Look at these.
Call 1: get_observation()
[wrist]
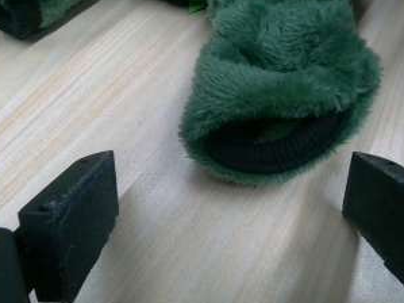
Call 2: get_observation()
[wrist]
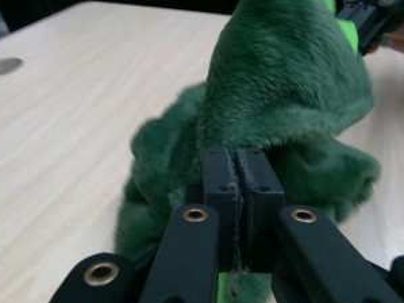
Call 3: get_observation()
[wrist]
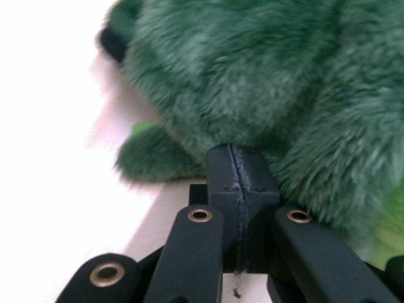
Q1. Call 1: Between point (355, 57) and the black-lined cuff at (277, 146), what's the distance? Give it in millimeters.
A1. 34

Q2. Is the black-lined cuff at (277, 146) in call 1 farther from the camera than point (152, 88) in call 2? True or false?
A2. false

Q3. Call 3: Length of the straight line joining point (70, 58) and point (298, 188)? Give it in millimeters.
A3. 132

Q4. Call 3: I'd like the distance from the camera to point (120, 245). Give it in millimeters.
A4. 113

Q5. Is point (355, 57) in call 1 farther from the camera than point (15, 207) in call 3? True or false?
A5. false

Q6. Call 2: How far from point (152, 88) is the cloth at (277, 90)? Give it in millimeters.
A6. 231

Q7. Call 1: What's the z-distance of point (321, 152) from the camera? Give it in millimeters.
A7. 90

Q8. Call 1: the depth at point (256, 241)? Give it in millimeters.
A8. 98

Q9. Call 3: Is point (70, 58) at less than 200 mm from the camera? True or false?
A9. true

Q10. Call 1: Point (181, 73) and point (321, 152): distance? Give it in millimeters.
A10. 72

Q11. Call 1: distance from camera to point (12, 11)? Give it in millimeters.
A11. 124

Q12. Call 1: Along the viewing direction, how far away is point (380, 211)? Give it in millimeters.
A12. 75

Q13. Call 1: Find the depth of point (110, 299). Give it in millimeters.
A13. 91

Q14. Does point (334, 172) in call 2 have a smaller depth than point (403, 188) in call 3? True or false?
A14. false

